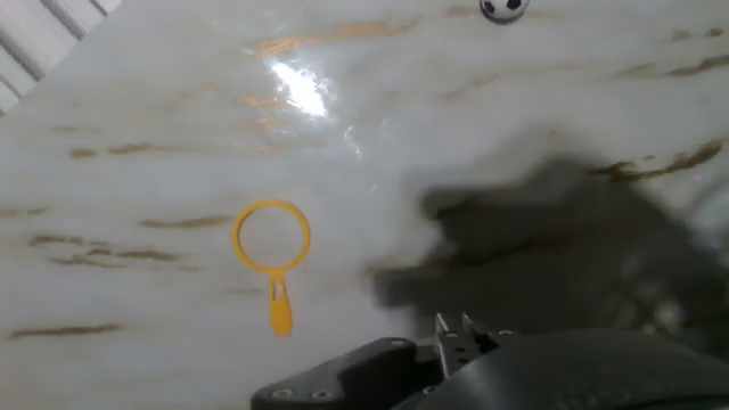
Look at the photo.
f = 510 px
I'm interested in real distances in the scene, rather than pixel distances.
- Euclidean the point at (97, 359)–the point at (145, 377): 3.6cm.
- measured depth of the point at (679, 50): 36.4cm.
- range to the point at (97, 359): 36.6cm.
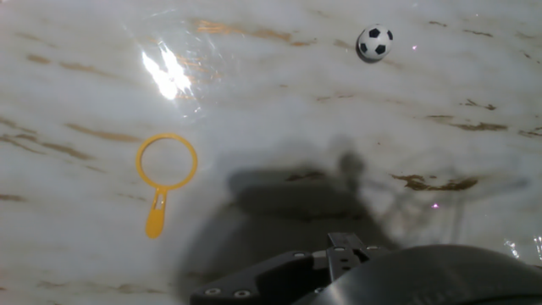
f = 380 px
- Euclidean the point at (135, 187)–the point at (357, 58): 27.6cm.
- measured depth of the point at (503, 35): 45.1cm.
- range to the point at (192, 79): 39.6cm.
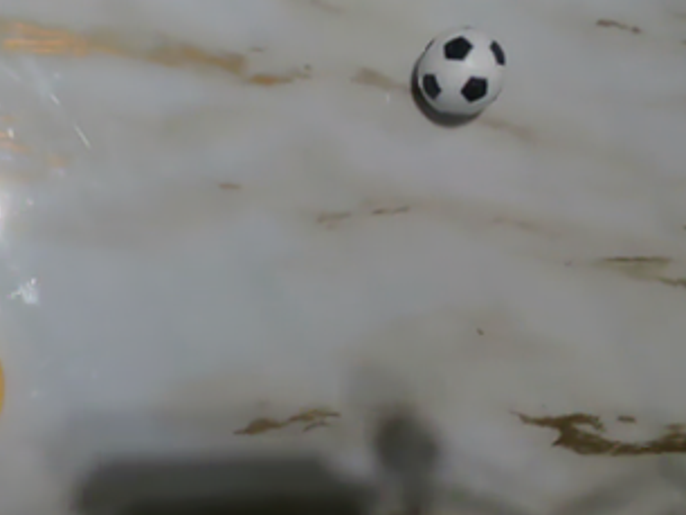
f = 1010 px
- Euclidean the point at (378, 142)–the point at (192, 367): 12.5cm.
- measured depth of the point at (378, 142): 44.3cm.
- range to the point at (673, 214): 48.4cm.
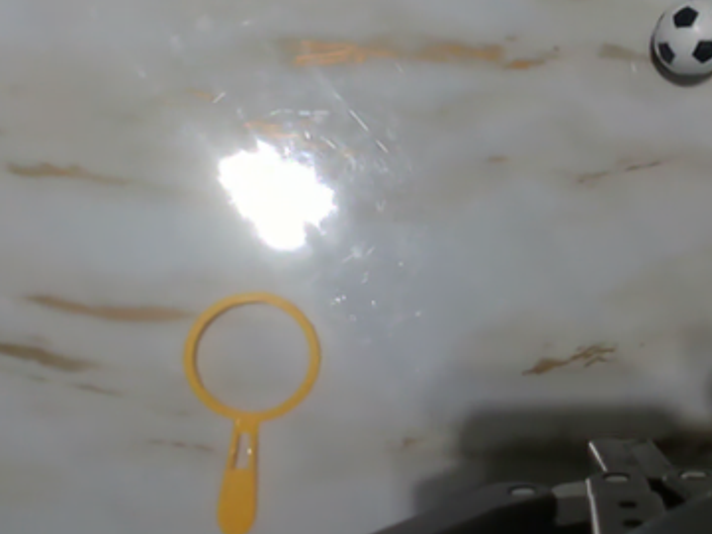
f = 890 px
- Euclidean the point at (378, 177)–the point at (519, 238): 7.3cm.
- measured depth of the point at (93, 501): 42.4cm.
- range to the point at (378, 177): 42.3cm.
